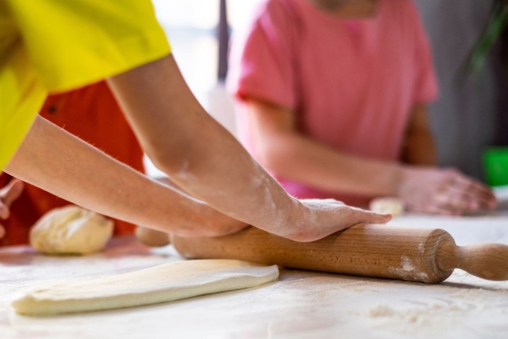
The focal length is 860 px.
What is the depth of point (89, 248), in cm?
87.3
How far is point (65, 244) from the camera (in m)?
0.851
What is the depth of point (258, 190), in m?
0.590
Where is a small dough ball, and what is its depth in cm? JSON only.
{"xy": [70, 231], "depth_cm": 85.4}
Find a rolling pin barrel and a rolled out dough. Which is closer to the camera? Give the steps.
Rolling pin barrel: at (336, 250), depth: about 69.3 cm
Rolled out dough: at (144, 288), depth: about 61.7 cm
Comparison: 61.7 < 69.3
Answer: rolled out dough
